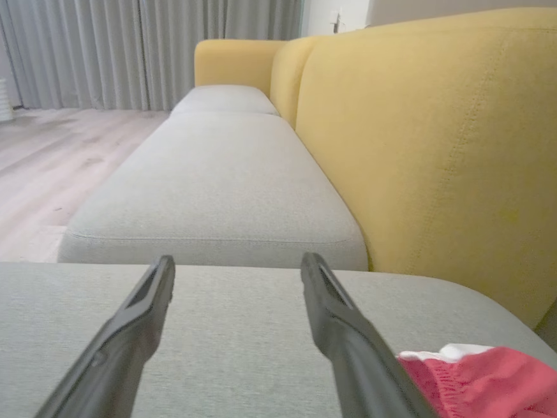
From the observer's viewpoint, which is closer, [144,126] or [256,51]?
[256,51]

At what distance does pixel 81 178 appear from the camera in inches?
60.35

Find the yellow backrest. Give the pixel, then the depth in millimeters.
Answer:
(462, 143), 443 millimeters

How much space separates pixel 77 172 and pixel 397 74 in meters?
1.659

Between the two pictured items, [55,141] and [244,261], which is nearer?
[244,261]

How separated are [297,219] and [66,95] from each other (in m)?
3.781

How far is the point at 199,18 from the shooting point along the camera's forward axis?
3.128 metres

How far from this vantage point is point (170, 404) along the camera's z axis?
0.669 ft

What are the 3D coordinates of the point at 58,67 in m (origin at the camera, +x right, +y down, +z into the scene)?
(-2.312, -1.504, 3.115)

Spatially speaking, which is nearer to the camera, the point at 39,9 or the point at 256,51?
the point at 256,51

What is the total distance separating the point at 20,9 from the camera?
2840mm

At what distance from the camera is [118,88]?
3256mm

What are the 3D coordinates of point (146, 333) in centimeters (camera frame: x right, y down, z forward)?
(-3.3, 3.1, 7.3)

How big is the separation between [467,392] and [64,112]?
390.7 cm

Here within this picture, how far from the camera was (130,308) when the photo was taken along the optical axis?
0.077 m

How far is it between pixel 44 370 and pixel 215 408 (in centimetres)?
13.9

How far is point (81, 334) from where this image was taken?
0.804 feet

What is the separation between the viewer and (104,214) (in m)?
0.518
